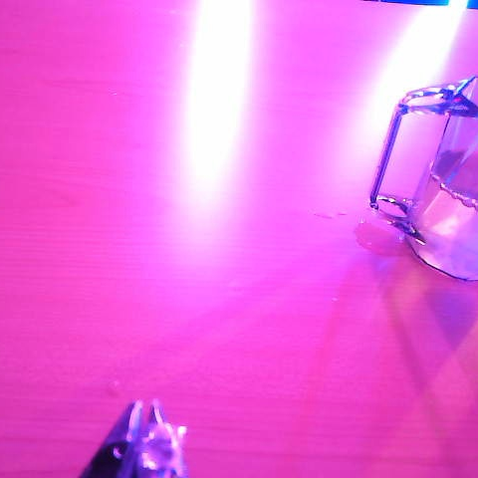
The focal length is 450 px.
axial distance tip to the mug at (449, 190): 17.6cm
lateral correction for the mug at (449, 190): right
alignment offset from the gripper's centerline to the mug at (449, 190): right 15.6cm and down 2.1cm
